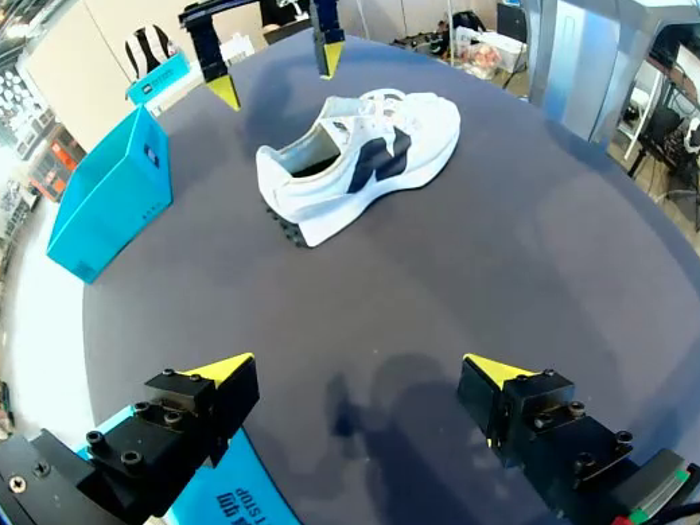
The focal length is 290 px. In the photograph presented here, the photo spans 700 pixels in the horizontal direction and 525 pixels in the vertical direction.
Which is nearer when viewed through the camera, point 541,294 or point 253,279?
point 541,294

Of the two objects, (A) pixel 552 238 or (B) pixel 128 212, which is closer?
(A) pixel 552 238

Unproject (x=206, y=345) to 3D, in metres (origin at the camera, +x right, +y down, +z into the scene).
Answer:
(-0.177, 0.103, 0.310)

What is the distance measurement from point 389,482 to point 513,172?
1.282 feet

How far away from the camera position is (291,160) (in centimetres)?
31.1

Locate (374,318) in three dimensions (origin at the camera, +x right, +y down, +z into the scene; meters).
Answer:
(0.025, 0.056, 0.283)

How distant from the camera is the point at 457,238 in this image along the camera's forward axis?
30.2 centimetres

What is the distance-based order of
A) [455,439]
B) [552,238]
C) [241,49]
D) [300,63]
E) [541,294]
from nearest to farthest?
[455,439], [541,294], [552,238], [300,63], [241,49]

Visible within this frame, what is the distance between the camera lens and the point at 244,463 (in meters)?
0.21

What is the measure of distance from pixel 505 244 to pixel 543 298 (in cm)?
7.5

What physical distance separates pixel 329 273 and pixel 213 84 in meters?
0.23

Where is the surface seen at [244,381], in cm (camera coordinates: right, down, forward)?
(-4.0, 4.5, 9.5)

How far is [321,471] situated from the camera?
0.22 m

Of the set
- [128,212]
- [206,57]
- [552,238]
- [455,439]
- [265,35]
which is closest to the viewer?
[206,57]

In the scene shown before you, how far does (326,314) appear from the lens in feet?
0.97

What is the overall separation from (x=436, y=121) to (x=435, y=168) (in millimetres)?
61

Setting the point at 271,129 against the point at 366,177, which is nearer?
the point at 366,177

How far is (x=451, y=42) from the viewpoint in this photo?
5.537 feet

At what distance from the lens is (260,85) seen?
625mm

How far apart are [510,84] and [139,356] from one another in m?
2.48

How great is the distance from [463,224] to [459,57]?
7.882 feet

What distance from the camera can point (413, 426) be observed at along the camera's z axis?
226mm

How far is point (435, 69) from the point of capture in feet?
1.59
